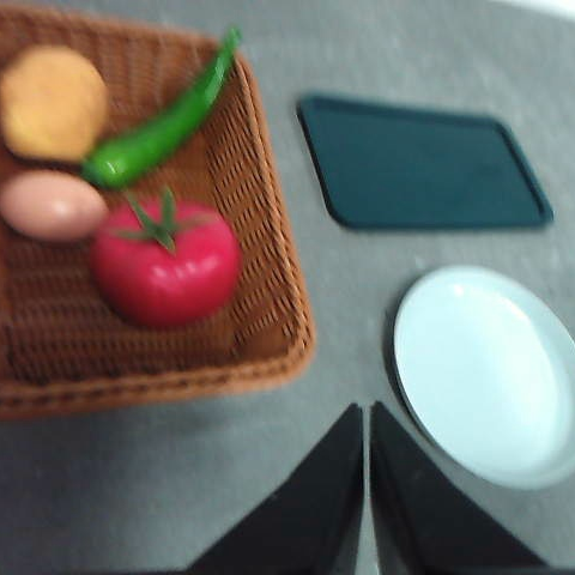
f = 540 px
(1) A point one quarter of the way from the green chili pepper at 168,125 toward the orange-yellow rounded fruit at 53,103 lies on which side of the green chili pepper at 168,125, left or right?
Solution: Left
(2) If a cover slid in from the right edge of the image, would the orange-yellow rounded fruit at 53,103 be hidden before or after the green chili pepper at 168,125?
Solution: After
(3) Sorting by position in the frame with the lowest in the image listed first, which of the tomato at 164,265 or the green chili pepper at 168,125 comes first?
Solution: The tomato
